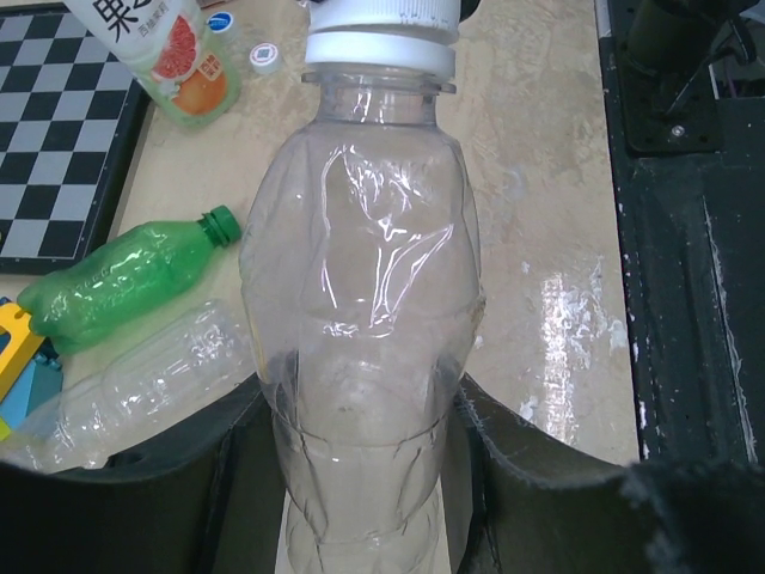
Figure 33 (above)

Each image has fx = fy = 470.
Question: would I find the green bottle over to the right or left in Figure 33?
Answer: left

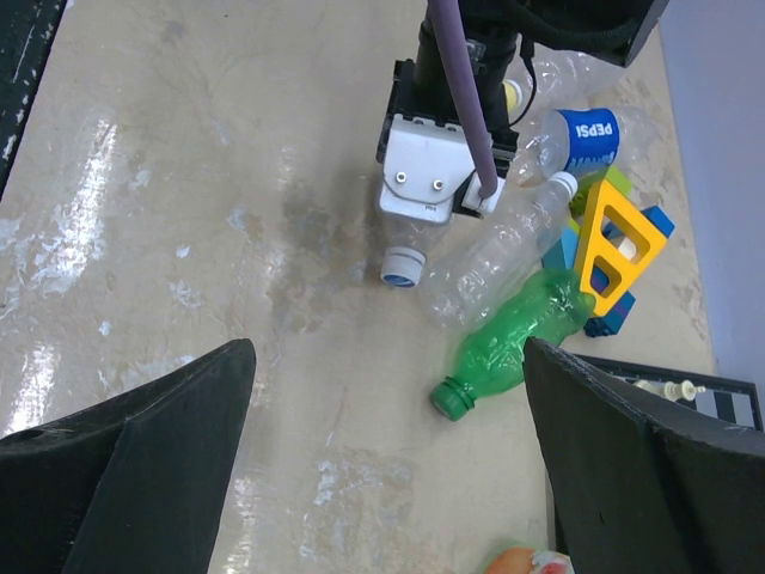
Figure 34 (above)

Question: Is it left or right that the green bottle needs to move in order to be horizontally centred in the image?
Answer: left

